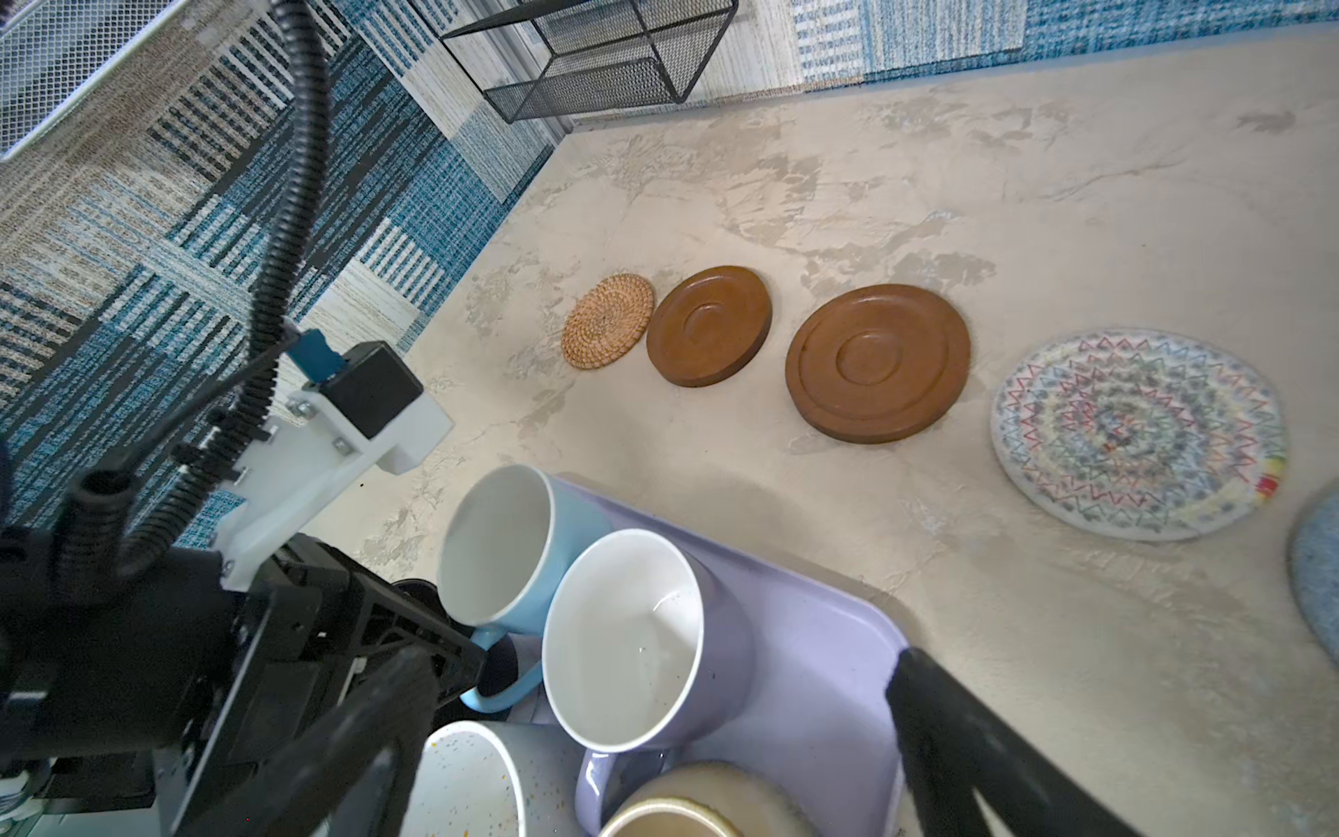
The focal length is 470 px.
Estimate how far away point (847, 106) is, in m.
0.449
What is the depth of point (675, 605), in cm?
29.6
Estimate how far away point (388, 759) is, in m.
0.082
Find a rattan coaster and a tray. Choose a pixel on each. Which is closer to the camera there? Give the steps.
Rattan coaster: pixel (611, 315), depth ≈ 46.3 cm
Tray: pixel (811, 734), depth ≈ 23.5 cm
Depths: 23.5 < 46.3
Answer: tray
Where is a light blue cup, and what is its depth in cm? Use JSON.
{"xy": [490, 559], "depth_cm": 28.3}
